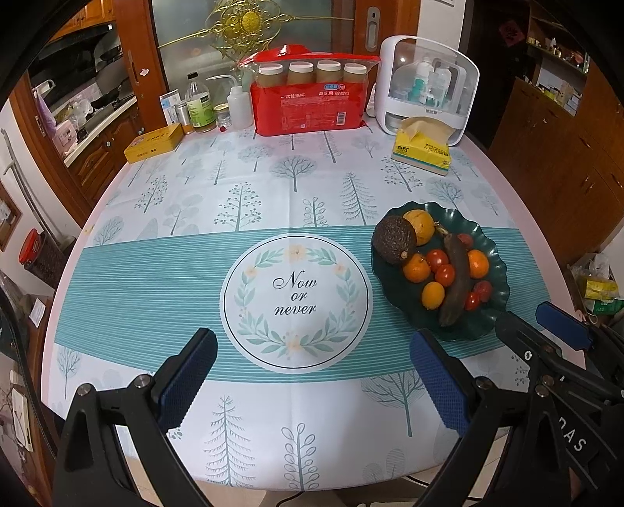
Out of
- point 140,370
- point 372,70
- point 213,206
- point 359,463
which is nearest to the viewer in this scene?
point 359,463

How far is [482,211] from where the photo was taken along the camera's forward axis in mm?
405

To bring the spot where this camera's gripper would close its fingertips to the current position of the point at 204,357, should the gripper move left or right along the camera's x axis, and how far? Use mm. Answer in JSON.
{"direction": "left", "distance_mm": 48}

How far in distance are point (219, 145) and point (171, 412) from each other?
618mm

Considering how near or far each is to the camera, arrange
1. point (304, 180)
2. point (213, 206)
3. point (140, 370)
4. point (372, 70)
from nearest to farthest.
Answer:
point (140, 370), point (213, 206), point (304, 180), point (372, 70)

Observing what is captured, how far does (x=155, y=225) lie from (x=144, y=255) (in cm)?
6.9

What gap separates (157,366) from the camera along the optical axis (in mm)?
250

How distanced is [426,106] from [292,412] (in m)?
0.669

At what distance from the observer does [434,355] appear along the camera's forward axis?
0.275 ft

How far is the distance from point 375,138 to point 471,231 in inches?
13.72

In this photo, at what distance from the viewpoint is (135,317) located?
286 mm

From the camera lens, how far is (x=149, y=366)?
0.816 ft

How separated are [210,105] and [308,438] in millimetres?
780

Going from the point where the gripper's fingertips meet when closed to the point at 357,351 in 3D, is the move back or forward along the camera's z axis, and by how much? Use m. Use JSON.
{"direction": "forward", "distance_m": 0.139}

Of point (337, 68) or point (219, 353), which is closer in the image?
point (219, 353)

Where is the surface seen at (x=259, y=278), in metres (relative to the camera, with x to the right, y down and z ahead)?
(-0.071, 0.020, 0.325)

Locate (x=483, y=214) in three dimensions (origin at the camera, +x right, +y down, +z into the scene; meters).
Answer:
(0.362, -0.105, 0.400)

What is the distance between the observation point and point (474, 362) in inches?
9.86

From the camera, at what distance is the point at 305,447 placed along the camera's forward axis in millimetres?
208

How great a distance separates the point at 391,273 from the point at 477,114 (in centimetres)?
305.8

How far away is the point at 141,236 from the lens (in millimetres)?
371

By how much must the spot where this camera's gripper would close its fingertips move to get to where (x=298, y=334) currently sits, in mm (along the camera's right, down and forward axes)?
(-15, 50, 152)

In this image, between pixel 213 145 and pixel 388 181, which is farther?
pixel 213 145

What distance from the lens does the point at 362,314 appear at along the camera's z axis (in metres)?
0.296

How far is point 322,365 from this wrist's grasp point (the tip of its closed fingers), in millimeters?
156

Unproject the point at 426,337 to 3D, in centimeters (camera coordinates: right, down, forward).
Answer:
(5.3, 3.3, 9.6)

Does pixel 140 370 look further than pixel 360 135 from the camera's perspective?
No
